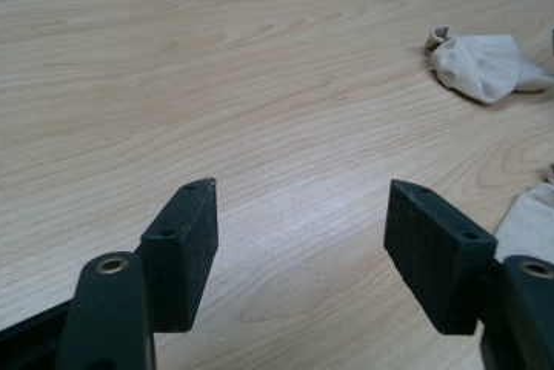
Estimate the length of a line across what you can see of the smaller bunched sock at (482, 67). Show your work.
Real size ≈ 10.4 cm
Edge pixels: (429, 60), (551, 76)
Size in the image = √((551 - 429)² + (76 - 60)²) = 123 px
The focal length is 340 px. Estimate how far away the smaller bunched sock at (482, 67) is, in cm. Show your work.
Depth = focal length · real size / size in the image = 340 · 10.4 / 123 = 28.7 cm
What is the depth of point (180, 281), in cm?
7.2
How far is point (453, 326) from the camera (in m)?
0.074
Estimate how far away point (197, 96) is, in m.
0.241
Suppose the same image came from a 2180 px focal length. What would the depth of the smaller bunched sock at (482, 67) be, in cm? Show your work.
Depth = focal length · real size / size in the image = 2180 · 10.4 / 123 = 184.3 cm
